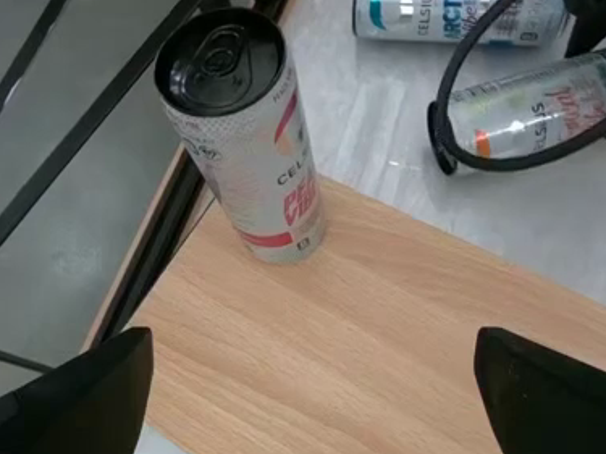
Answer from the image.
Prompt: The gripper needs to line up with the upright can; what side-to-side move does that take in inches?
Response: Left 0.7 inches.

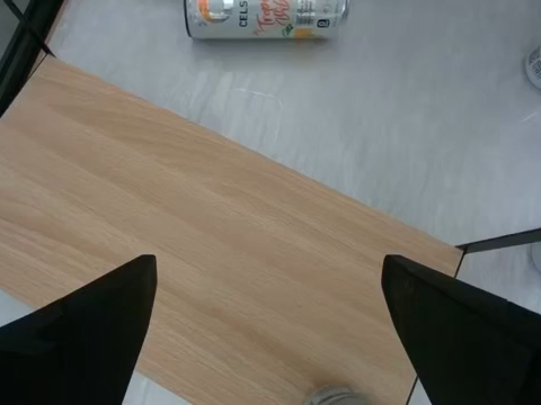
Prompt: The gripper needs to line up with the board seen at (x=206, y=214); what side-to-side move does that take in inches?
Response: Left 1.3 inches.

